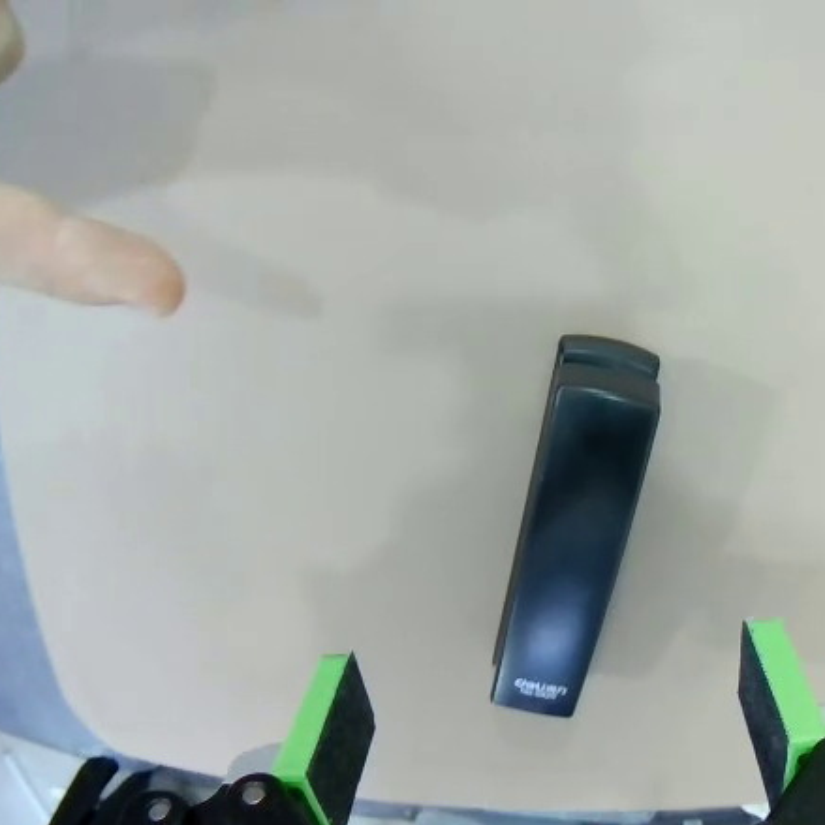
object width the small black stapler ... 2.9 cm.
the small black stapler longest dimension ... 12.2 cm.
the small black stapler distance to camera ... 18.2 cm.
